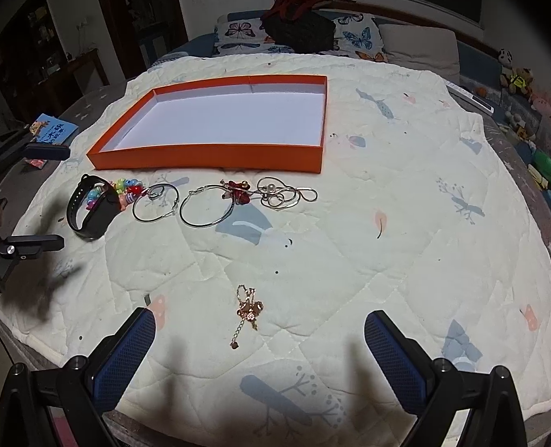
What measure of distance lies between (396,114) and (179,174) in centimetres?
27.3

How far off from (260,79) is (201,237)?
25.2 centimetres

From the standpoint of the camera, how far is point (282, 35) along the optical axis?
4.214ft

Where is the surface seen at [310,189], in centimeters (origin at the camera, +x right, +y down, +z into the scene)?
(2.8, -2.8, 19.8)

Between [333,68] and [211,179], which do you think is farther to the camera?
[333,68]

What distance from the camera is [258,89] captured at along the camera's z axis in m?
0.318

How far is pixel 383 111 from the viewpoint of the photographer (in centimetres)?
27.9

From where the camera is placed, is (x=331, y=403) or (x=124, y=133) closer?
(x=331, y=403)

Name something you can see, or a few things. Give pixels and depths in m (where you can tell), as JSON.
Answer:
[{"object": "orange tray", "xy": [217, 118], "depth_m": 0.286}, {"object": "bed", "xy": [420, 240], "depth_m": 0.163}, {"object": "gold chain", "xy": [247, 311]}]

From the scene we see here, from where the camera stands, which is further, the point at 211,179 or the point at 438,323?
the point at 211,179

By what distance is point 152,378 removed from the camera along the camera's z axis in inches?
4.50

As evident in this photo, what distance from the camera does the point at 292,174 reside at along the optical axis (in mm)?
211

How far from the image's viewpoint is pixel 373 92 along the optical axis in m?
0.318

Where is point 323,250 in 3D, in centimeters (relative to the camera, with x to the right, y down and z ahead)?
(3.2, 1.8, 16.3)

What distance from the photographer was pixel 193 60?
0.467 metres

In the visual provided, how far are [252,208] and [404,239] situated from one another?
4.59 inches

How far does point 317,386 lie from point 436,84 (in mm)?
542

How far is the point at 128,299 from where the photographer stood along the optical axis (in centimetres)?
14.7
